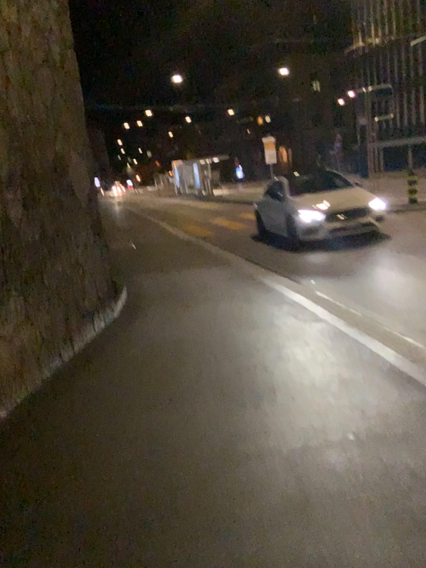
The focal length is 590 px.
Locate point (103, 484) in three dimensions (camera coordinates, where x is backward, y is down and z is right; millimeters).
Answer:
(-3049, 1048, -571)

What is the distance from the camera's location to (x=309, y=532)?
251 centimetres

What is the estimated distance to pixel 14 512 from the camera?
285cm

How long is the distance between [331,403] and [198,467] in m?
1.13

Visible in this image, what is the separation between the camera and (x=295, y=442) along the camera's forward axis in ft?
11.0

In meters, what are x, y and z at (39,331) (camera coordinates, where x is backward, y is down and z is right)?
(-4.84, 0.39, -1.43)

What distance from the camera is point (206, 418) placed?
380 cm

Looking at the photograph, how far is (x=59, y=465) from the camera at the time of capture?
10.9ft

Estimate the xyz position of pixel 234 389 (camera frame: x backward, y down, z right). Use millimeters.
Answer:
(-4256, 767, 155)

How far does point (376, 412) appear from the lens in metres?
3.67

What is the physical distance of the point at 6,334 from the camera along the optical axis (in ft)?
13.7

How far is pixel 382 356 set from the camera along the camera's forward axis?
466 centimetres

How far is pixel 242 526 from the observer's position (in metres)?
2.59
